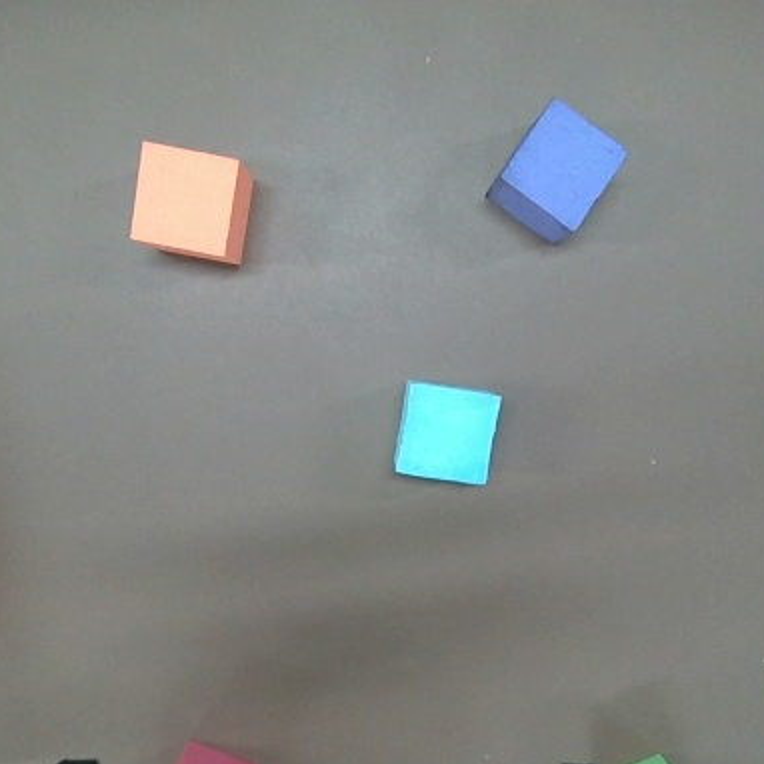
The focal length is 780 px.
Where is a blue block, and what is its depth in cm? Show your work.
Location: (565, 161)
Edge pixels: (522, 223), (593, 124)
Apparent size = √((593 - 522)² + (223 - 124)²) = 122 px
Physical size ≈ 7.3 cm
Distance = focal length × physical size / apparent size = 780 × 7.3 / 122 = 46.7 cm
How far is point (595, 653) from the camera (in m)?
0.60
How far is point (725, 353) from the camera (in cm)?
56.2
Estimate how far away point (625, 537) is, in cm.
58.5
